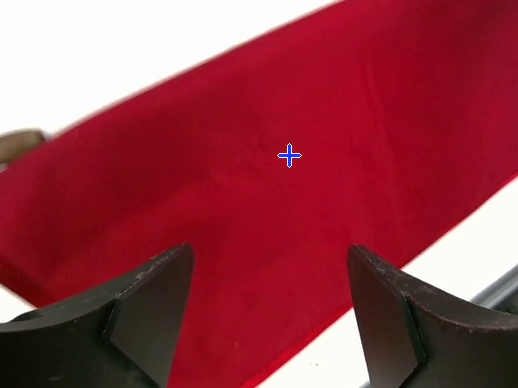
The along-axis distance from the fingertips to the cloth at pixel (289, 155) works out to 88 mm.
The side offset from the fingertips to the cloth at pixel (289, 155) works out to 11 mm right.
